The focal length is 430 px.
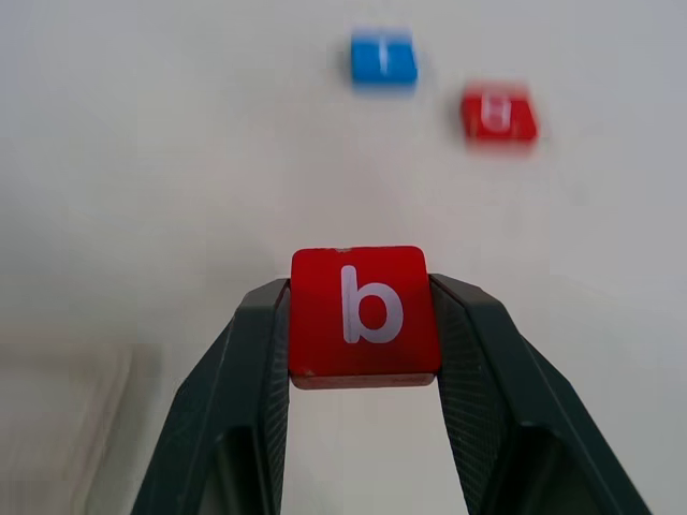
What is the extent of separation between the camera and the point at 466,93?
0.210 m

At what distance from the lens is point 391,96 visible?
0.210 meters

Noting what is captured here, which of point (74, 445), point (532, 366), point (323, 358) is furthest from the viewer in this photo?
point (74, 445)

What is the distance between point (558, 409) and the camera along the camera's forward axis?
0.198ft

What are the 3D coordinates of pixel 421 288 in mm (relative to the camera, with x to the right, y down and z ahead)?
(19, 7, 97)

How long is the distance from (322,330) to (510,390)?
0.042 m

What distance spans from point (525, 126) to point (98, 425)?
21.0 centimetres

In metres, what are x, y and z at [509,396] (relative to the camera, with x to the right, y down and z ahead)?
(0.024, 0.020, 0.060)

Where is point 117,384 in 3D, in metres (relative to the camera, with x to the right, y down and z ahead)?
(-0.071, 0.041, 0.134)

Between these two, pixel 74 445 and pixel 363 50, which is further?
pixel 363 50

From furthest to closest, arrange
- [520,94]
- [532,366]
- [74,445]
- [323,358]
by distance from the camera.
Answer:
[520,94], [74,445], [323,358], [532,366]

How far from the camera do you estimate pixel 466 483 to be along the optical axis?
0.073 metres

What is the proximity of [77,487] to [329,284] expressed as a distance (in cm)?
9.6

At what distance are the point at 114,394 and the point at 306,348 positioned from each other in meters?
0.081

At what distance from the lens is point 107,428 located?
5.05 inches

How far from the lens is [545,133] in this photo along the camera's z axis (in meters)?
0.200

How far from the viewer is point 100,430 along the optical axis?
0.128 meters

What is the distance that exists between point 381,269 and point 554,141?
0.147 metres

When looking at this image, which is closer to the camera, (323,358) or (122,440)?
(323,358)

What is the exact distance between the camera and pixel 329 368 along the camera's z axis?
0.087m

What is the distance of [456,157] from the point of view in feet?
0.627

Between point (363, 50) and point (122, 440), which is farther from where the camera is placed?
point (363, 50)

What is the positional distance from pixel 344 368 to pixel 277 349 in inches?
0.77
